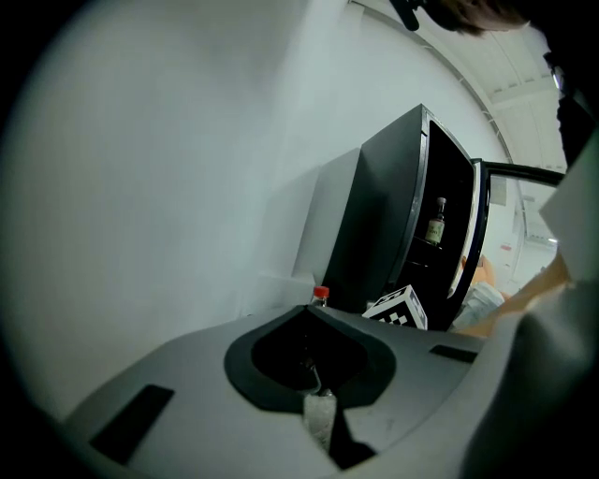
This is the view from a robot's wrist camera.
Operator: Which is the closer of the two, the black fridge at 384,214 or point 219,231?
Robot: the black fridge at 384,214
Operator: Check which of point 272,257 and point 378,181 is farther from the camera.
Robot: point 272,257
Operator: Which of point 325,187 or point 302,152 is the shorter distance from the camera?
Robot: point 302,152
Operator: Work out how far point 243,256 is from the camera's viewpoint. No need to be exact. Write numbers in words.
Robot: forty-eight centimetres
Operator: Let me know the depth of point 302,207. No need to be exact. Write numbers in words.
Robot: fifty-two centimetres
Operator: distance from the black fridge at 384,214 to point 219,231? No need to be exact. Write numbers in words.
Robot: fifty-two centimetres
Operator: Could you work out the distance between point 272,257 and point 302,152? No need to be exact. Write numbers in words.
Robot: forty-two centimetres
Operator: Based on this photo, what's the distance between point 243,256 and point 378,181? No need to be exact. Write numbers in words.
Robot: fifty-three centimetres
